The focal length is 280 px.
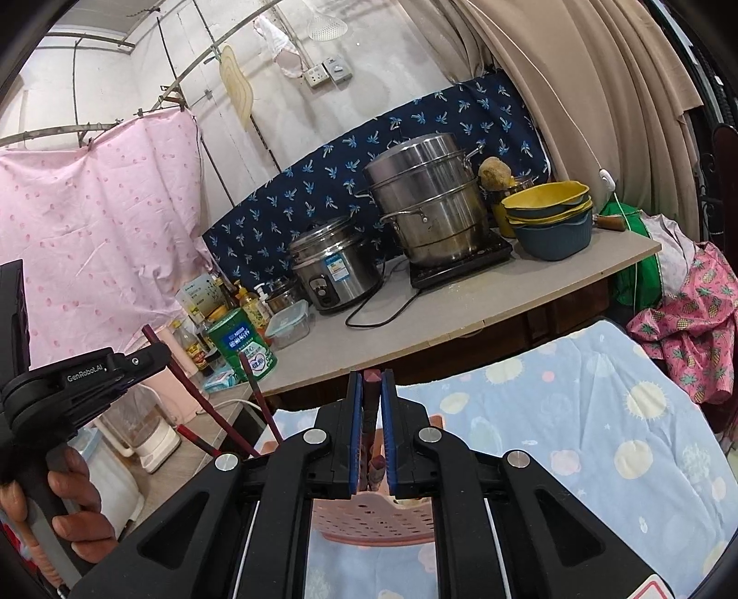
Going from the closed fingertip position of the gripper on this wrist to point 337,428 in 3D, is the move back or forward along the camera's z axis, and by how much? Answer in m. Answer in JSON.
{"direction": "back", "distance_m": 0.046}

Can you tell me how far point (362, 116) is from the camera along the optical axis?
96.1cm

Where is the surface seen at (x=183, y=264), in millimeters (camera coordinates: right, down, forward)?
(-804, -196, 1029)

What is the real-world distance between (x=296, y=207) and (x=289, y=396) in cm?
73.0

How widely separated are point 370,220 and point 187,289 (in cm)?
81.2

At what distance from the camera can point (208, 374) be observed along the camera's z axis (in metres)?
0.91

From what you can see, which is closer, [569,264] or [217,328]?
[569,264]

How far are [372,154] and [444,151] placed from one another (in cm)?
41.5

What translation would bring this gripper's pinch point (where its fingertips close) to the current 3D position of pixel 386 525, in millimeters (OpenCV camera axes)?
(13, 167, 83)

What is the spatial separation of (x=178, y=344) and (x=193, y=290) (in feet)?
1.76

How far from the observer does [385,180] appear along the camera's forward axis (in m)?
0.65

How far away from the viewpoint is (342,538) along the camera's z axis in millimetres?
255

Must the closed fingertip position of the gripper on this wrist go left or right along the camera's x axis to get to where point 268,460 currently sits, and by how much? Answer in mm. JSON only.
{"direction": "left", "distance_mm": 31}

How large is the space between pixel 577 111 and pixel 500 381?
95.1 cm

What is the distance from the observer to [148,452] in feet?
1.55

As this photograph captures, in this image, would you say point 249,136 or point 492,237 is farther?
point 249,136

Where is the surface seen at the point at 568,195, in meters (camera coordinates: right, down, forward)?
(0.507, -0.295, 0.563)

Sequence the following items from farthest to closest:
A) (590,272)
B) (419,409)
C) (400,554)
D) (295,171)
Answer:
(295,171)
(590,272)
(400,554)
(419,409)

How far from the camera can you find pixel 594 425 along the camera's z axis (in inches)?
9.55

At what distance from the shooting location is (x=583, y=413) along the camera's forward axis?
26.8cm

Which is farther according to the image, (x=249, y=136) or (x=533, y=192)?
(x=249, y=136)

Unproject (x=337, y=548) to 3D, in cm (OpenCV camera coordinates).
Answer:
(-4.0, 28.5, 25.3)

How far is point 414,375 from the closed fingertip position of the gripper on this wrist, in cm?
56.5

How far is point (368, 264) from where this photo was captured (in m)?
0.90

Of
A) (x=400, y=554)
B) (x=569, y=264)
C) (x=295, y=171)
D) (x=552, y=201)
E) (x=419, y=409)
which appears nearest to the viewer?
(x=419, y=409)

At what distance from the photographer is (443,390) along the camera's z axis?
1.428ft

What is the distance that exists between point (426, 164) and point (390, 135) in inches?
16.32
